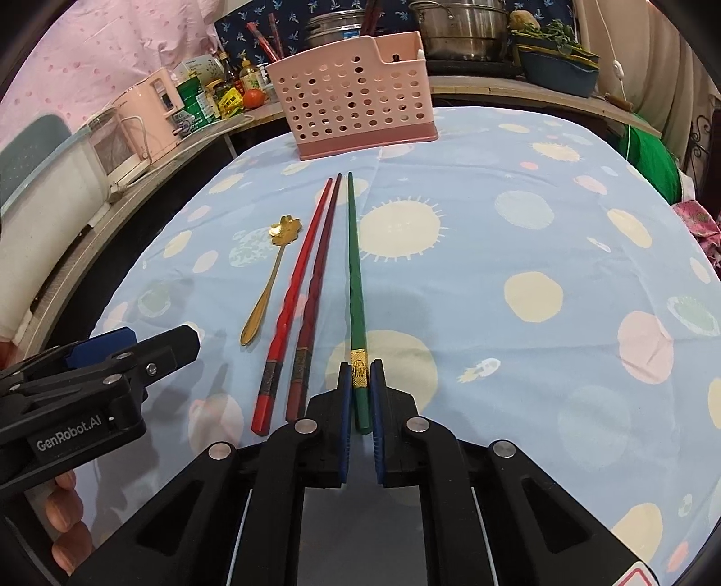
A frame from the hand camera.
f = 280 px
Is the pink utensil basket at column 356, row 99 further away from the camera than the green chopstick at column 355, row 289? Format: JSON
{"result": true}

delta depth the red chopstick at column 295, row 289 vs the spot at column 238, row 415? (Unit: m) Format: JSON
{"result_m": 0.043}

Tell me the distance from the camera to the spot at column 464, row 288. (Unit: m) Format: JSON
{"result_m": 0.145}

